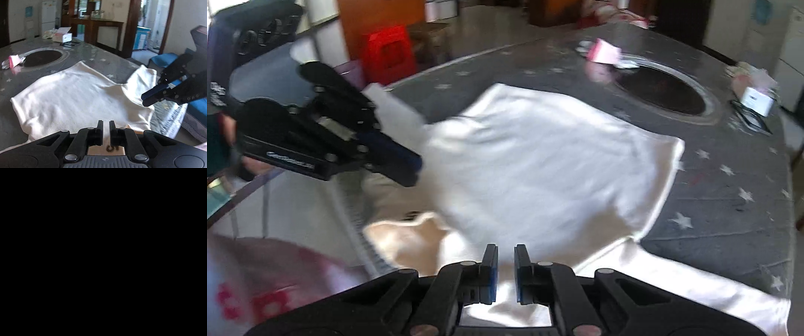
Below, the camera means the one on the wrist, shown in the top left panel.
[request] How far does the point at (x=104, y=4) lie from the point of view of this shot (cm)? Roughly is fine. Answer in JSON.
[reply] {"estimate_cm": 229}
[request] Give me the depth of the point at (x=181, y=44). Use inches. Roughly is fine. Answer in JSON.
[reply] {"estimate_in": 57}
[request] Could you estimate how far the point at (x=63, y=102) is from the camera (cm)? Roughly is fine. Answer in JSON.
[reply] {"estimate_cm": 27}
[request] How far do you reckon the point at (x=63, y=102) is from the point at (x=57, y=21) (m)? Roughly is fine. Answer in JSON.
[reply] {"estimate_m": 4.50}
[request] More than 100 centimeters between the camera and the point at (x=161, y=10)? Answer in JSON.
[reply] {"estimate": true}
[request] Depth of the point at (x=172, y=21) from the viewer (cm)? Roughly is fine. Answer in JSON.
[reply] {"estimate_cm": 144}
